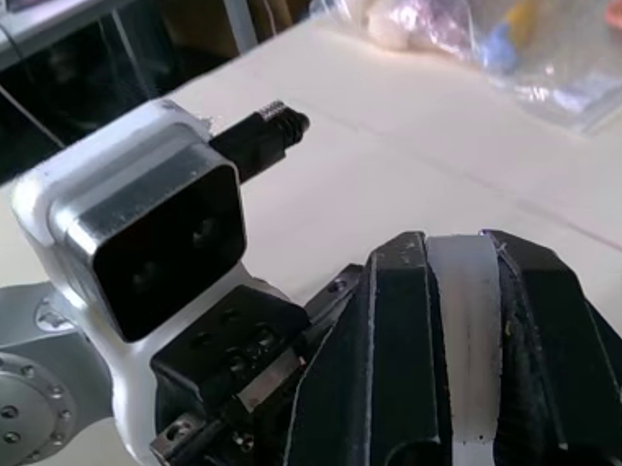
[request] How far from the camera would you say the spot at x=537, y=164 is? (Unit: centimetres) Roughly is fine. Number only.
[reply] 50
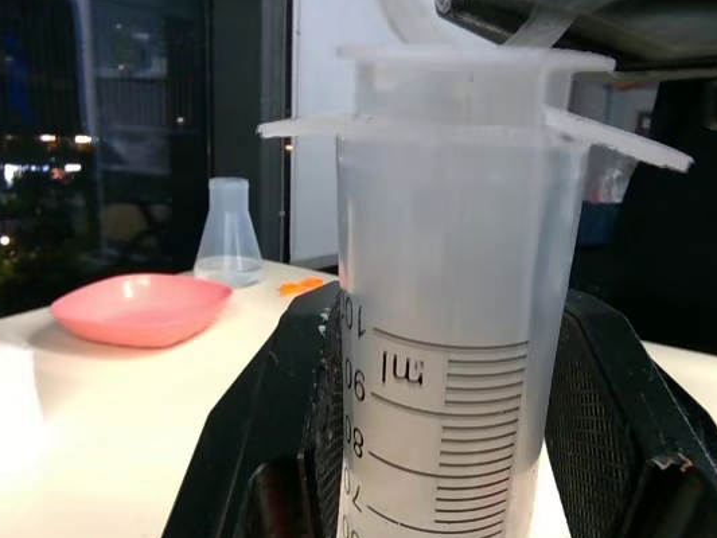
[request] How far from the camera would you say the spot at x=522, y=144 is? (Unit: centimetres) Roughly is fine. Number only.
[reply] 7
